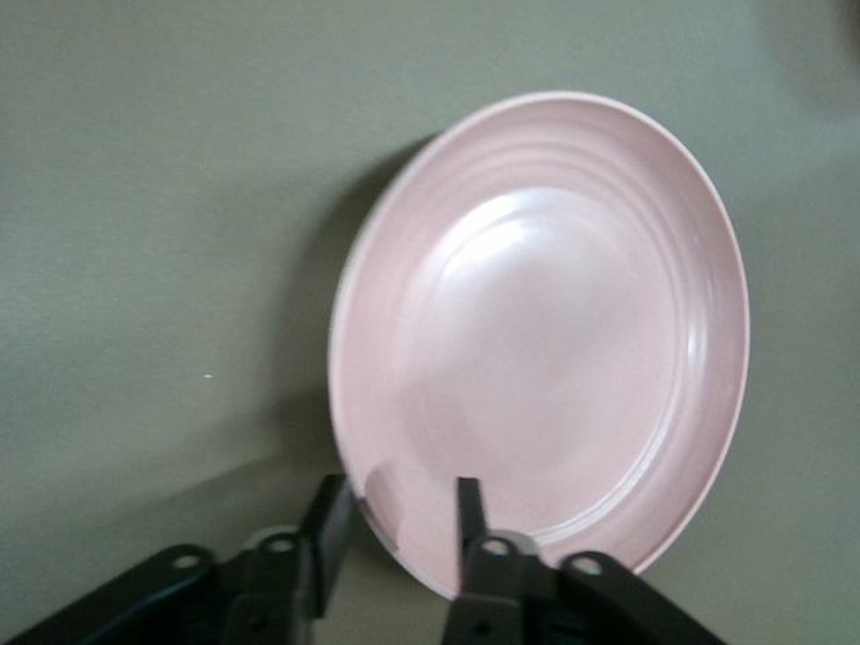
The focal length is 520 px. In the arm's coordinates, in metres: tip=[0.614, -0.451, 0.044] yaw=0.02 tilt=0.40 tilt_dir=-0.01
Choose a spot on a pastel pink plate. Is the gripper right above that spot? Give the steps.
Pastel pink plate: at (542, 321)
Where the gripper would land: (383, 501)
Gap right in the picture ≈ 0.076 m
Gap up in the picture ≈ 0.057 m
Picture right, in the arm's axes = (cos(yaw), sin(yaw)) = (cos(0.02), sin(0.02)) = (1.000, 0.020)
Picture up, in the arm's axes = (-sin(yaw), cos(yaw)) = (-0.020, 1.000)
Move = gap right * picture right + gap up * picture up = 0.076 * (1.000, 0.020) + 0.057 * (-0.020, 1.000) = (0.075, 0.059) m
Goal = tip + move = (0.614, -0.451) + (0.075, 0.059) = (0.689, -0.392) m
Distance to move = sqrt(0.075^2 + 0.059^2) = 0.095 m
Lined up (within 0.02 m)? 0.095 >= 0.02, so no
